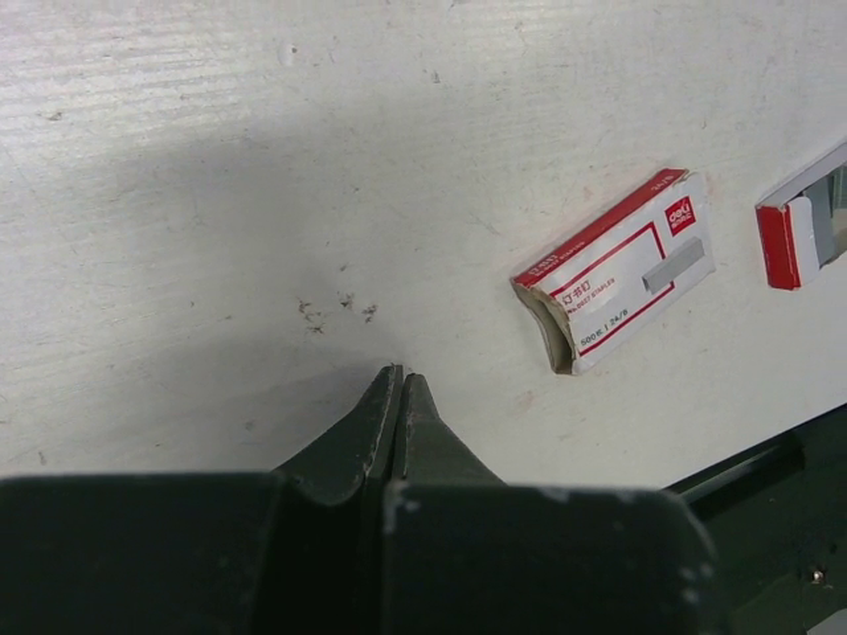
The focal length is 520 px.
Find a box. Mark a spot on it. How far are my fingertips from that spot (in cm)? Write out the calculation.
Where the fingertips would meet: at (403, 383), depth ≈ 14.9 cm
Box: at (622, 267), depth ≈ 16.4 cm
Ahead = object depth - fingertip depth = 16.4 - 14.9 = 1.5 cm
Right of the fingertips ≈ 6.9 cm
Down from the fingertips ≈ -3.5 cm
Distance = √(ahead² + right² + down²) = √(1.5² + 6.9² + (-3.5)²) = 7.9 cm
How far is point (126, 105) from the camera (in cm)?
11.3
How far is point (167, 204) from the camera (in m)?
0.122
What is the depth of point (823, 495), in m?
0.277
